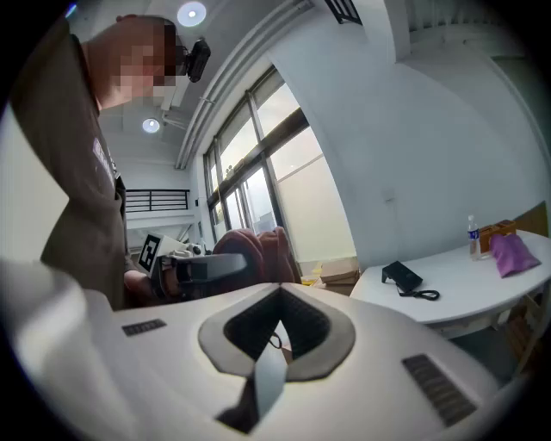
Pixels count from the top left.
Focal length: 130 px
**Question:** How far does the camera sit from the point at (279, 108)?
(a) 0.71 m (b) 2.91 m (c) 1.82 m (d) 1.14 m
**Answer:** (c) 1.82 m

**Question:** How far does the camera sit from the point at (185, 174)?
(a) 2.09 m (b) 4.18 m
**Answer:** (b) 4.18 m

**Question:** How far does the camera sit from the point at (158, 223)?
(a) 1.14 m (b) 3.25 m (c) 1.93 m (d) 0.68 m
**Answer:** (b) 3.25 m

**Question:** How far does the camera sit from the point at (247, 121)?
(a) 1.12 m (b) 2.39 m
**Answer:** (b) 2.39 m

**Question:** How far does the camera sit from the point at (286, 99)?
(a) 1.12 m (b) 1.71 m
**Answer:** (b) 1.71 m

**Question:** How far does the camera sit from the point at (235, 204)?
(a) 2.64 m (b) 1.82 m
**Answer:** (a) 2.64 m

**Question:** So how far away from us is the point at (220, 260) in this picture?
(a) 0.04 m (b) 0.07 m (c) 0.15 m
**Answer:** (c) 0.15 m

